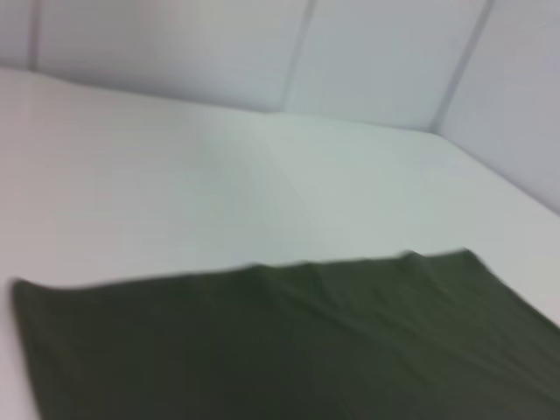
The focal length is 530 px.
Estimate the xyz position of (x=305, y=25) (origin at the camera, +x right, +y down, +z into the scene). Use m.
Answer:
(0.052, -0.309, 0.883)

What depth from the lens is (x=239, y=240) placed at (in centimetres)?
52.9

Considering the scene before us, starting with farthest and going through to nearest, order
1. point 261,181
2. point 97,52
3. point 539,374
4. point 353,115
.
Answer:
point 353,115 > point 97,52 > point 261,181 > point 539,374

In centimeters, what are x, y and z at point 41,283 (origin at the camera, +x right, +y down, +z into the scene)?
(-17.1, 5.2, 39.7)

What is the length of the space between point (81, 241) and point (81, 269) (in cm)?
3.7

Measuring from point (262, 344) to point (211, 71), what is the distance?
0.554 metres

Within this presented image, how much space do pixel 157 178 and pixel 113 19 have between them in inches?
11.57

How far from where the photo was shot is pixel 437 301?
541 mm

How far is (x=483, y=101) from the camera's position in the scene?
1.036 m

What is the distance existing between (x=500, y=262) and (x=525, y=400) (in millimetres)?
255

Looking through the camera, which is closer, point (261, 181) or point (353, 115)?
point (261, 181)

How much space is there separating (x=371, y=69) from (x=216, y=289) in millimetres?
671

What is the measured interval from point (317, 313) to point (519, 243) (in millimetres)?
411

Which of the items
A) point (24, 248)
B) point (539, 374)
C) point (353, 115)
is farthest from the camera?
point (353, 115)

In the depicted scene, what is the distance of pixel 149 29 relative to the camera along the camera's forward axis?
30.47 inches

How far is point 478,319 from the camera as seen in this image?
0.533 meters

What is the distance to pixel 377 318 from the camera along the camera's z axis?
48.5 cm

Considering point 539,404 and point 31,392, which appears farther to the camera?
point 539,404

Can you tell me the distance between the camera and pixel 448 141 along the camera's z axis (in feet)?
3.625

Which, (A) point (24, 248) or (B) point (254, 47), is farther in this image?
(B) point (254, 47)

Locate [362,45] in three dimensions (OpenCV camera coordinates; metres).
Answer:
(0.157, -0.299, 0.953)

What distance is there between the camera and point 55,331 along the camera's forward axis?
1.186 ft

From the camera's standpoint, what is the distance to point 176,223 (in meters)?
0.522
